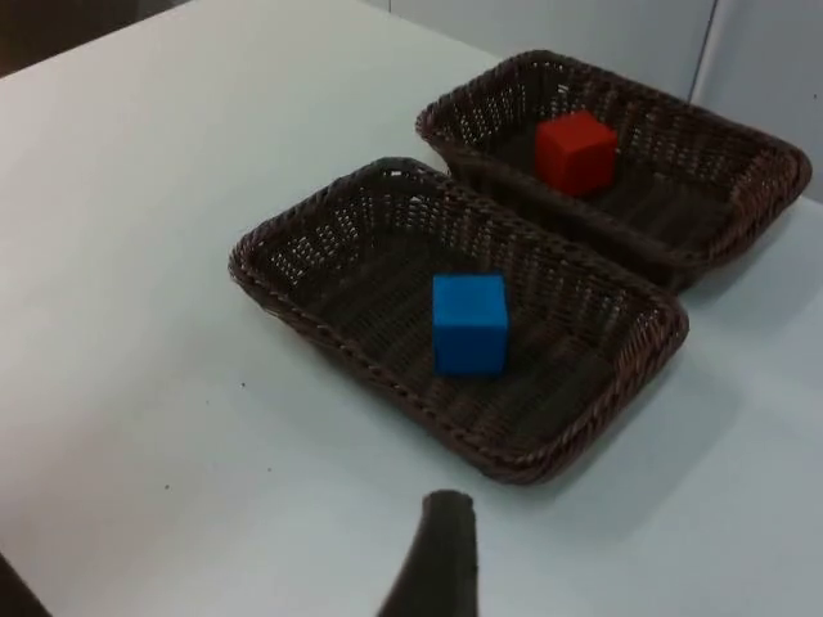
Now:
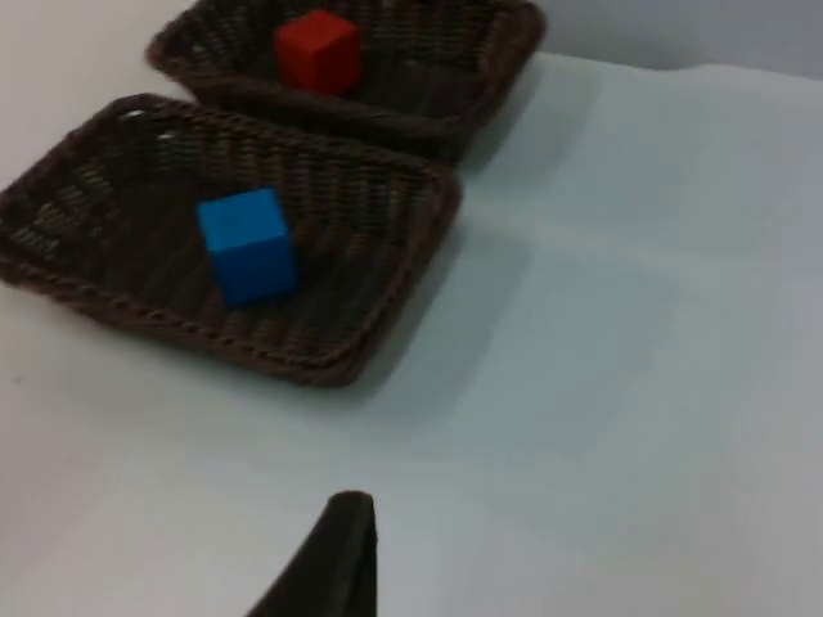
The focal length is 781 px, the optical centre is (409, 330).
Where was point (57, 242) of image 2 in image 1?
[302, 272]
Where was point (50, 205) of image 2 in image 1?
[306, 238]
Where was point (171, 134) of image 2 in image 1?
[421, 198]
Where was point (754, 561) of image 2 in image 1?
out of view
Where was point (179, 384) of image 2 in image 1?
[373, 433]
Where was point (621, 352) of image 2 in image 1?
[814, 536]
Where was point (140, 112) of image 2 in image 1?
[400, 174]
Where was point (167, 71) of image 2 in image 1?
[432, 141]
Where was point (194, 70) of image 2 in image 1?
[456, 146]
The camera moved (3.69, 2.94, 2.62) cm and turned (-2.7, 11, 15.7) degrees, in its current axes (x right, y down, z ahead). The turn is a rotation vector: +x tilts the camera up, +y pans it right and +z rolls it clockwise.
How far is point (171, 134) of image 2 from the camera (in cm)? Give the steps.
In image 1: (421, 198)
Lens distortion: small
Corrected for the turn = (421, 198) rotated by (2.7, -11, -15.7) degrees = (228, 180)
Parallax in x = 228 - 171 = 57 px
Pixels from centre = 228 - 409 = -181 px
Depth = (focal length * move right - pixels from centre * move ahead) / parallax = (781 * 3.69 - (-181) * 2.62) / 57 = (2881.89 - (-474.22)) / 57 = 3356.11 / 57 = 58.9 cm
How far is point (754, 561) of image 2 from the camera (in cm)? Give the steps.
In image 1: out of view, so can't triangulate
Estimated depth ≈ 40.2 cm
